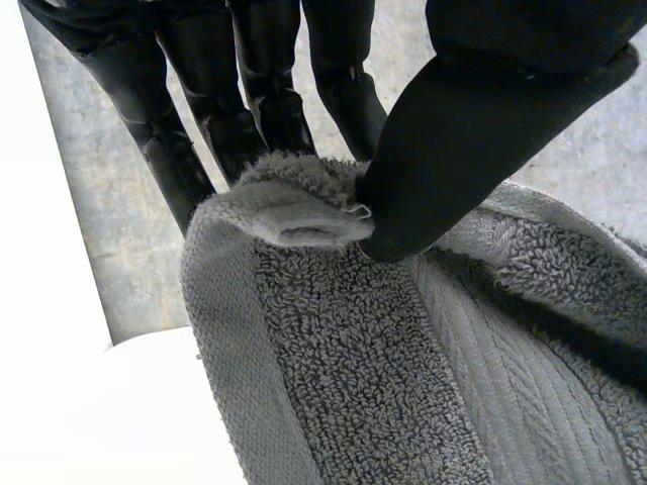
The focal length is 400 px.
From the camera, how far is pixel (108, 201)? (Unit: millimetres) 598mm.
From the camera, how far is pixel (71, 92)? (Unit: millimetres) 566mm.
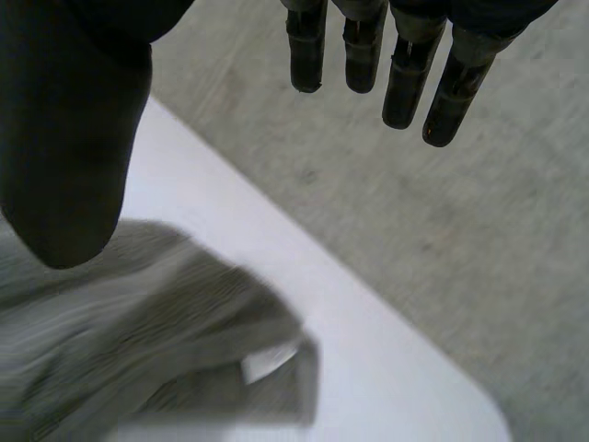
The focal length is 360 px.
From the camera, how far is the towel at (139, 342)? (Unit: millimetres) 247mm.
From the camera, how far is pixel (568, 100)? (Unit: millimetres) 424mm.
